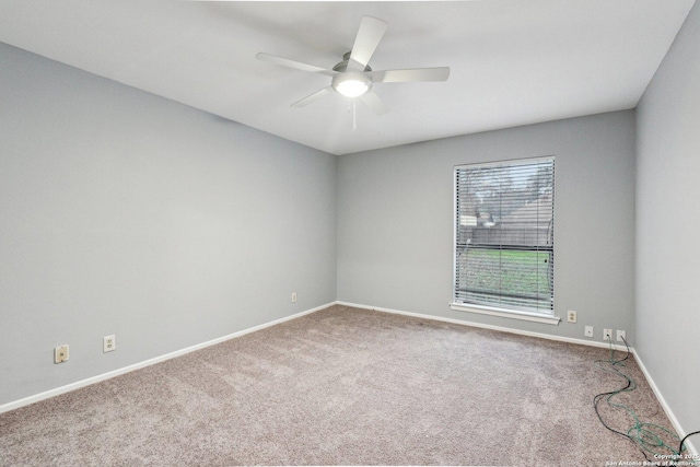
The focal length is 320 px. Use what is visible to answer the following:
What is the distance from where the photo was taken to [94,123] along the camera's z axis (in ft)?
8.30

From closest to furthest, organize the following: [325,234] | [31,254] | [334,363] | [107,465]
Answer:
[107,465] < [31,254] < [334,363] < [325,234]

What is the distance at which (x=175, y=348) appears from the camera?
10.0ft

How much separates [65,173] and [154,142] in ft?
2.41

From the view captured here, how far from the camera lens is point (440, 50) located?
2162 mm

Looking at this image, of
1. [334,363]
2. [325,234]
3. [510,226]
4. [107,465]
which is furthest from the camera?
[325,234]

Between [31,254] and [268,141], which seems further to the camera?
[268,141]

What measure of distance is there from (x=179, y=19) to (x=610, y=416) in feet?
11.8

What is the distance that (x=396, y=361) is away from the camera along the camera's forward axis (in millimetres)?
2955

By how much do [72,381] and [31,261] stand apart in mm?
941

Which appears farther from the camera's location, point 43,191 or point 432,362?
point 432,362

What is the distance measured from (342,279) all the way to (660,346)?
12.1 ft

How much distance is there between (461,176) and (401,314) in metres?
2.06

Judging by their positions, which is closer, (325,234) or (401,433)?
(401,433)

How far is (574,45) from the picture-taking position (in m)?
2.09

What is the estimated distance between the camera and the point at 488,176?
3945 millimetres

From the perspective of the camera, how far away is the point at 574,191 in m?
3.39

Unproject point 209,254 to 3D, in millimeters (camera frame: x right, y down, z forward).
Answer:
(-1477, 218, 3363)

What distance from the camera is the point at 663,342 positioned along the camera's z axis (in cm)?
218

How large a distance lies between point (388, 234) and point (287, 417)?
9.94ft

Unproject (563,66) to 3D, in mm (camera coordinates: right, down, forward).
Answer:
(1572, -1231, 2354)

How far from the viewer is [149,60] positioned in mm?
2328

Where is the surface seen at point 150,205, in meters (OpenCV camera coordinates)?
(-1.79, -0.26, 2.87)
